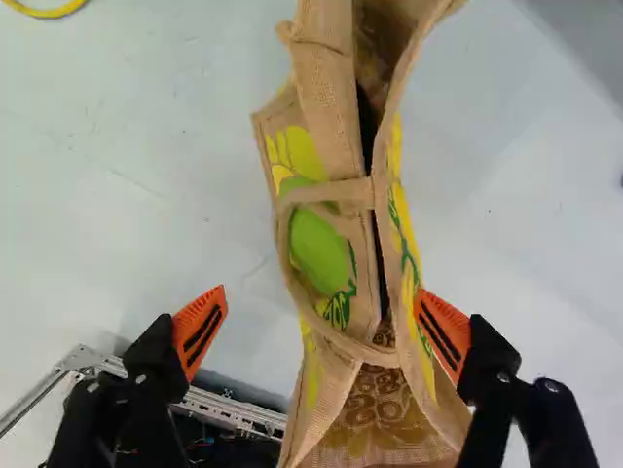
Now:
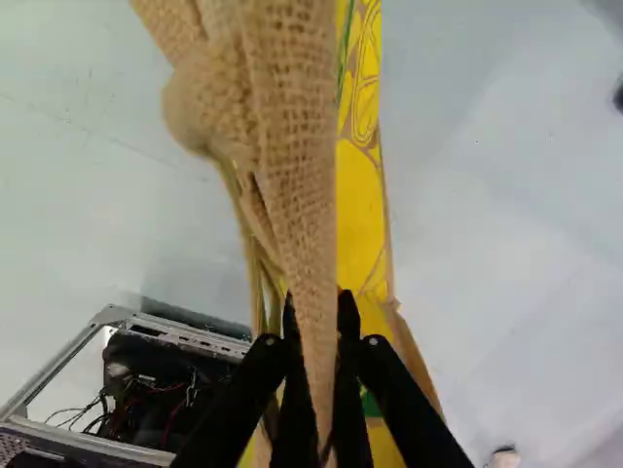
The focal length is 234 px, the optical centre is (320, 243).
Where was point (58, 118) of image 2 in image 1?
[60, 142]
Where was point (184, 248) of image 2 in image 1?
[173, 289]
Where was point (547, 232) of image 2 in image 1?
[552, 306]
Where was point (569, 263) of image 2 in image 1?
[572, 337]
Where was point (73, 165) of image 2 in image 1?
[67, 191]
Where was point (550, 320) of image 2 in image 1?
hidden
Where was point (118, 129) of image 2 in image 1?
[123, 161]
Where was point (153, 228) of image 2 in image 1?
[142, 265]
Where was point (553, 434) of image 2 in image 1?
out of view
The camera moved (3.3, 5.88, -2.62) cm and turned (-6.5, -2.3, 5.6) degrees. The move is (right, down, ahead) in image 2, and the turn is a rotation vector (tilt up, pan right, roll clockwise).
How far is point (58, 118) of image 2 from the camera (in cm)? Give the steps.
Same point in image 1: (60, 142)
Lens distortion: too large to triangulate
Depth by eye ≈ 42.2 cm
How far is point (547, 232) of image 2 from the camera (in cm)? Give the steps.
Same point in image 1: (552, 306)
Lens distortion: too large to triangulate
Depth by eye ≈ 55.9 cm
